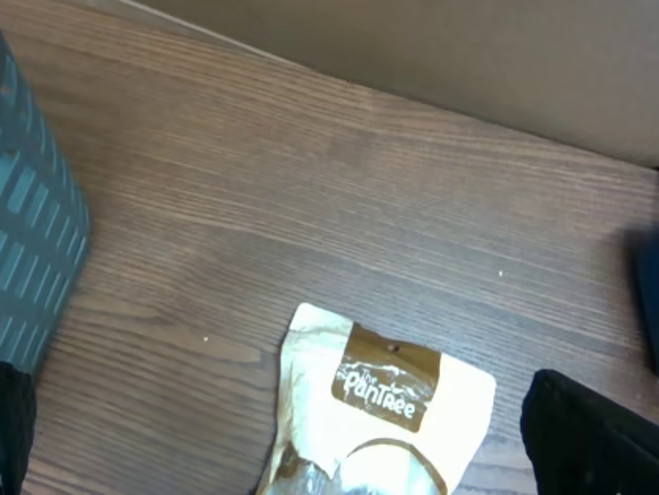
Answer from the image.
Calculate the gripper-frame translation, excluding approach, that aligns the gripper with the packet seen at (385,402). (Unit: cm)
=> Just 8.0 cm to the right and 20.6 cm down.
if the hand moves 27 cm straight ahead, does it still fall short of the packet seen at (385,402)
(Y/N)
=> N.
